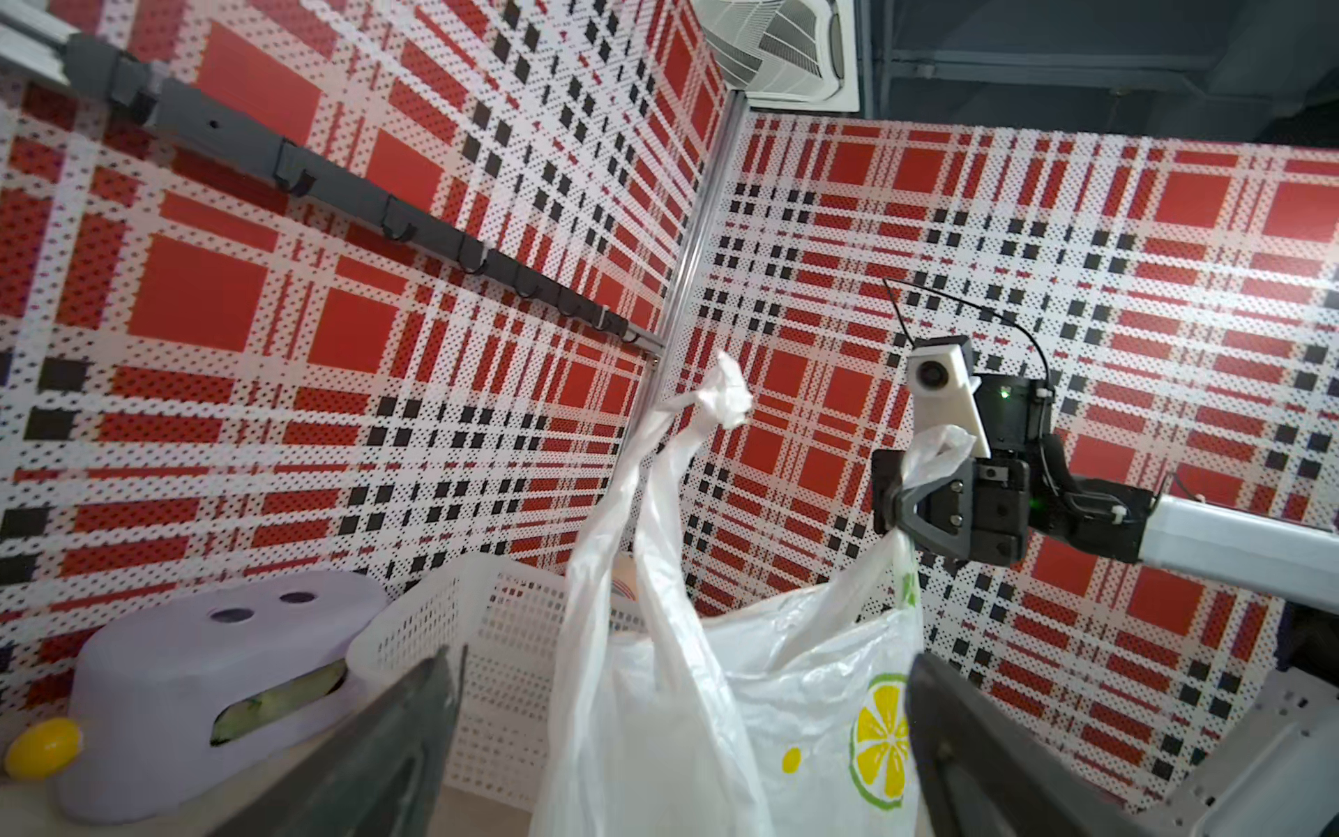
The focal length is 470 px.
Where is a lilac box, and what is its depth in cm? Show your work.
Location: (202, 673)
Endpoints: (171, 600), (256, 764)
Size in pixels = sqrt((256 - 171)**2 + (764 - 600)**2) = 185 px
Physical size ~ 13.9 cm
Distance = focal length * physical size / size in pixels = 470 * 13.9 / 185 = 35.3 cm
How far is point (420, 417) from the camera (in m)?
0.57
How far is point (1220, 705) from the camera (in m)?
0.61
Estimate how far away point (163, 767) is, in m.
0.33
